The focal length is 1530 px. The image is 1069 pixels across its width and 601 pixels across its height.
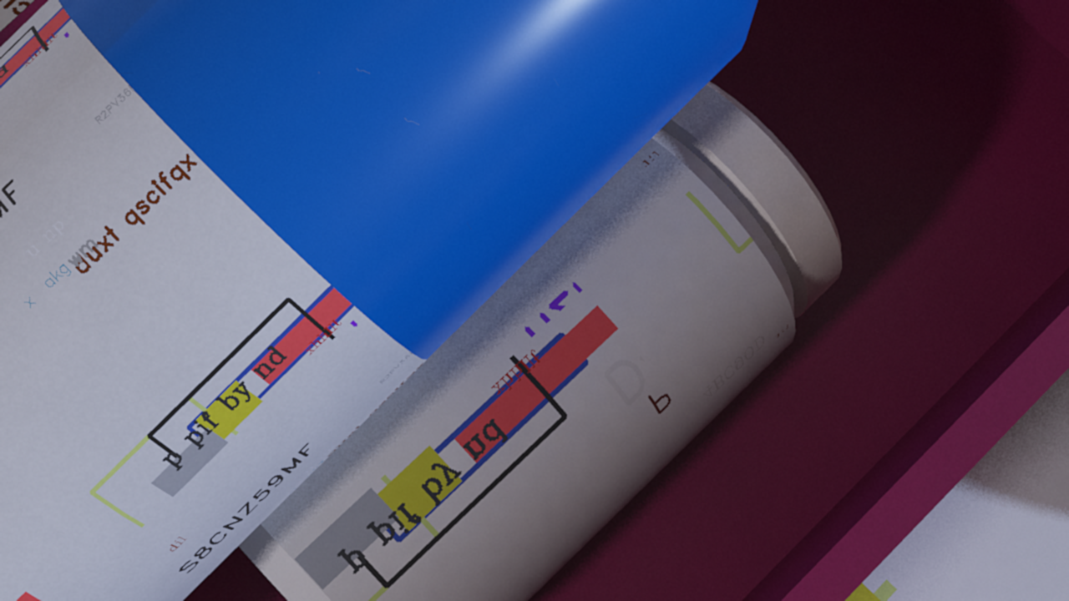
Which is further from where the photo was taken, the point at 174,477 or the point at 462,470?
the point at 462,470

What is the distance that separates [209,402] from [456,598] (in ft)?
0.28

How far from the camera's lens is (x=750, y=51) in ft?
1.30

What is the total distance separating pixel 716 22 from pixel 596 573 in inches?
6.17

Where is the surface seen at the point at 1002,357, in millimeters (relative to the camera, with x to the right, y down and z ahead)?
(89, 11, 291)

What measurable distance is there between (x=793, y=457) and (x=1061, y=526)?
0.216 feet

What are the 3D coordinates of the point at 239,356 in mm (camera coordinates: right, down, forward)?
(-44, 8, 230)

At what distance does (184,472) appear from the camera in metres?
0.23

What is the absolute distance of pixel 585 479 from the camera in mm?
305

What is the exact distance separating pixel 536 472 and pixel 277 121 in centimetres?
10.3

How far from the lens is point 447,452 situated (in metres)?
0.29

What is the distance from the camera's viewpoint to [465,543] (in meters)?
0.29

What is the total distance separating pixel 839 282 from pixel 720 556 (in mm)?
75

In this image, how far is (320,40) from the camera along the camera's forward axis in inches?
8.78

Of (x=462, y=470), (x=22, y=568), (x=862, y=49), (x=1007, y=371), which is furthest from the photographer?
(x=862, y=49)

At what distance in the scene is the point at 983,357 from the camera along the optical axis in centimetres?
35.9

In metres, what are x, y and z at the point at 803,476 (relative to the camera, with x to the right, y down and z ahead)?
(0.064, 0.042, 0.365)

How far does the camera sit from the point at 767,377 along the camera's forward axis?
372 mm

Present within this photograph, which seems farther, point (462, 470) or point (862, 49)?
point (862, 49)

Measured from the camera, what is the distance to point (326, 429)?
25.1cm

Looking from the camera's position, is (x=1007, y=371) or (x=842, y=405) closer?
(x=1007, y=371)

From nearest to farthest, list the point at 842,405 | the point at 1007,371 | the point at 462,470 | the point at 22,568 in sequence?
1. the point at 22,568
2. the point at 1007,371
3. the point at 462,470
4. the point at 842,405
